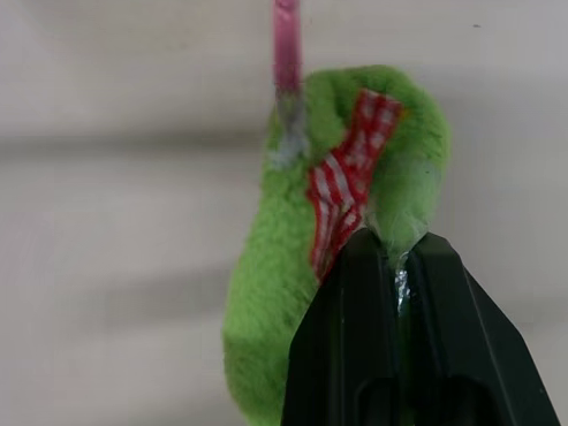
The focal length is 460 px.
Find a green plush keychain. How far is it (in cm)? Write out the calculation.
Pixel: (357, 144)
Edges: (261, 195), (431, 216)
Span in the image = sqrt((431 - 261)**2 + (216 - 195)**2) = 171 px
Actual span ~ 3.3 cm
Distance from the camera = focal length * actual span / span in the image = 460 * 3.3 / 171 = 8.9 cm
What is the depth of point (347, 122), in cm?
8.8
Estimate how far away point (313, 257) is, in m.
0.086
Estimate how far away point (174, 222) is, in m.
0.125
